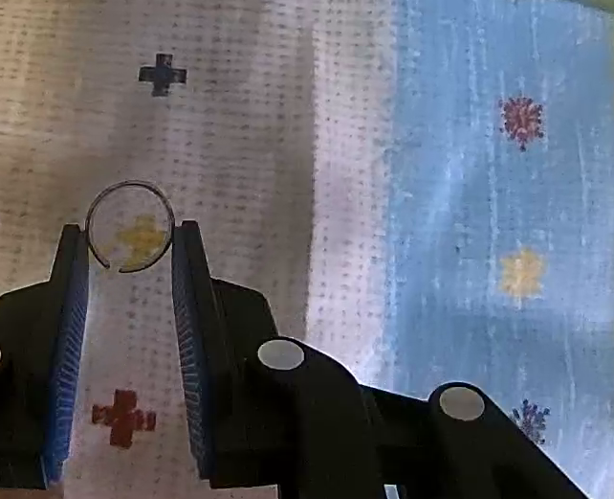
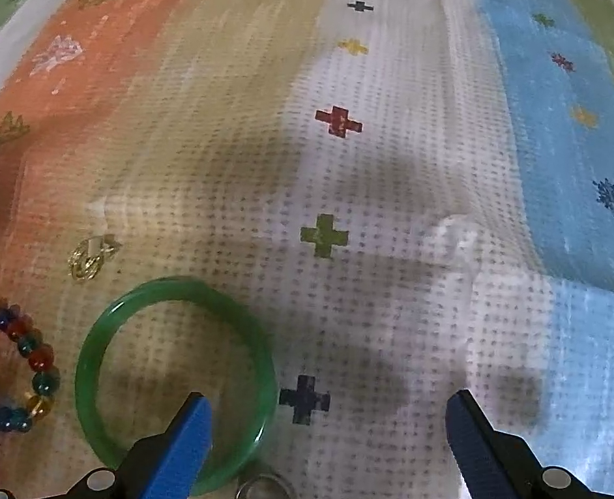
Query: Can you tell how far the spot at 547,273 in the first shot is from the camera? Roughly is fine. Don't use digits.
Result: twenty-two centimetres
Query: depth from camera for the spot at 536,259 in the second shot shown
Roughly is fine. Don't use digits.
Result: fourteen centimetres
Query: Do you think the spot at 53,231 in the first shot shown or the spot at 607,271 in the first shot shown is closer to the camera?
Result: the spot at 53,231 in the first shot shown
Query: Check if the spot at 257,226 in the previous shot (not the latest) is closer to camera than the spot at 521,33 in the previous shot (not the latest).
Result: yes
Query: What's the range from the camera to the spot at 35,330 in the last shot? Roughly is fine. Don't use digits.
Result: thirteen centimetres
